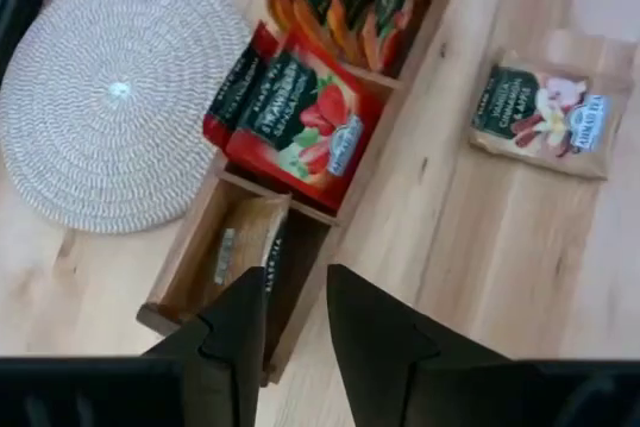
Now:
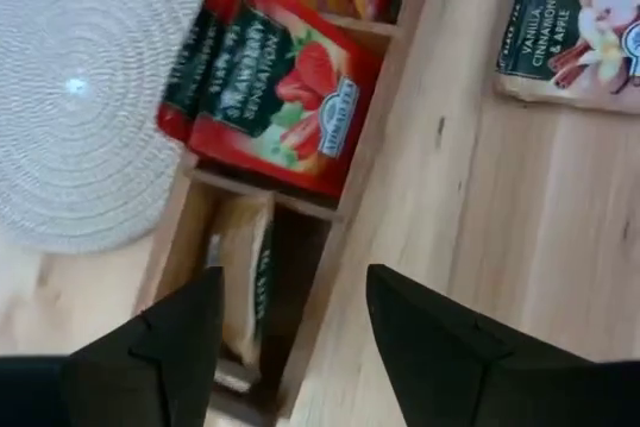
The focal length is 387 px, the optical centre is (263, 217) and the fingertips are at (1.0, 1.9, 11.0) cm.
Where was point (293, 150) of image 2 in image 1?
[306, 165]
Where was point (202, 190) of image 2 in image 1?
[226, 189]
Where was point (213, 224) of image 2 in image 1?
[228, 219]
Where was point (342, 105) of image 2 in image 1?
[348, 135]
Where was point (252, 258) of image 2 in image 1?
[265, 248]
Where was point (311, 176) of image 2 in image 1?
[317, 188]
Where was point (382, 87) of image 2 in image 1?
[381, 126]
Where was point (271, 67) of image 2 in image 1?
[299, 98]
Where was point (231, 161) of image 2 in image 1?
[258, 167]
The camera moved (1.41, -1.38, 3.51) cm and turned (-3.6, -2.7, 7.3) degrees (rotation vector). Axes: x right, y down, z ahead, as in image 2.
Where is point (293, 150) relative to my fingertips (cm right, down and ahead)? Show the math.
Same point in image 1: (306, 165)
Lens distortion: small
Corrected for the turn = (306, 165) rotated by (3.6, 2.7, -7.3) degrees = (316, 133)
Disparity in x = 316 − 293 = 23 px
Pixels from centre = 316 − 263 = 53 px
Depth = (focal length × move right − pixels from centre × move ahead) / disparity = (387 × 1.41 − 53 × 3.51) / 23 = (545.67 − 186.03) / 23 = 359.64 / 23 = 15.6 cm
Right of the camera = (x − centre x) × depth / focal length = (293 − 263) × 15.6 / 387 = 1.2 cm
Down from the camera = (y − centre y) × depth / focal length = (150 − 217) × 15.6 / 387 = -2.7 cm
From the fingertips = (right, down, depth) − fingertips = (1.2, -2.7, 15.6) − (1.0, 1.9, 11.0) = (0.2, -4.6, 4.6) cm
Between the fingers? no
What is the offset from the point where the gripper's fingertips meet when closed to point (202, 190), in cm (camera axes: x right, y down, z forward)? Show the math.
Same point in image 1: (226, 189)
Lens distortion: small
Corrected for the turn = (226, 189) rotated by (3.6, 2.7, -7.3) degrees = (239, 168)
Disparity in x = 239 − 202 = 37 px
Pixels from centre = 239 − 263 = -24 px
Depth = (focal length × move right − pixels from centre × move ahead) / disparity = (387 × 1.41 − (-24) × 3.51) / 37 = (545.67 − (-84.24)) / 37 = 629.91 / 37 = 17.0 cm
Right of the camera = (x − centre x) × depth / focal length = (202 − 263) × 17.0 / 387 = -2.7 cm
Down from the camera = (y − centre y) × depth / focal length = (190 − 217) × 17.0 / 387 = -1.2 cm
From the fingertips = (right, down, depth) − fingertips = (-2.7, -1.2, 17.0) − (1.0, 1.9, 11.0) = (-3.7, -3.1, 6.0) cm
Between the fingers? no
